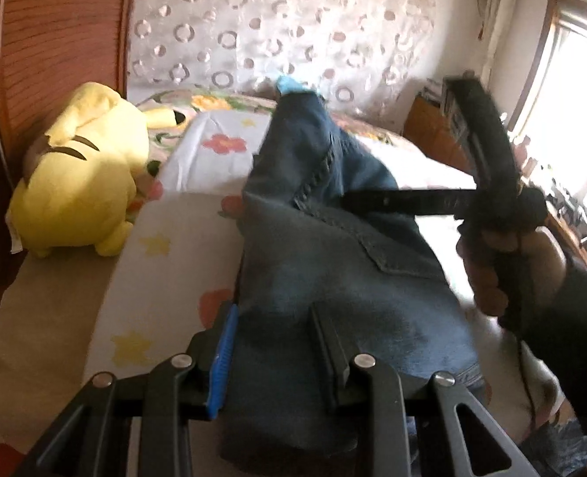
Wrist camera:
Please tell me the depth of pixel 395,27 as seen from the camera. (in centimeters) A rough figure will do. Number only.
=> 147
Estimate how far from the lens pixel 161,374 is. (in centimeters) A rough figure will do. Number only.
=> 6
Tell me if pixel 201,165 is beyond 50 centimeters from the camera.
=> Nope.
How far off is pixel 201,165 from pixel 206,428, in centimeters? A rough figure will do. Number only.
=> 24
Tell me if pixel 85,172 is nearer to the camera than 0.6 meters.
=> Yep.
